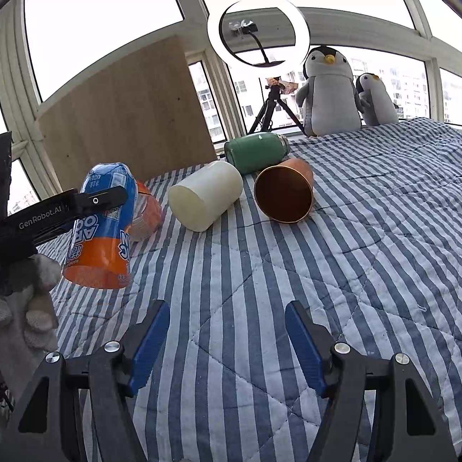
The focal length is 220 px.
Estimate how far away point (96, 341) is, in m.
0.194
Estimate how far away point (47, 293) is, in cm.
13.7
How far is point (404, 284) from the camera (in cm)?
14.3
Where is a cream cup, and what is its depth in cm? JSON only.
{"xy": [205, 201], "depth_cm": 25.9}
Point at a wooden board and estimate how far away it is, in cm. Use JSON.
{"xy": [125, 117], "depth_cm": 48.8}
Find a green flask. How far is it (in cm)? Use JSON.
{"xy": [255, 151], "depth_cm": 37.7}
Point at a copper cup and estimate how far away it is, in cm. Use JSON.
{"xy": [283, 195], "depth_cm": 27.2}
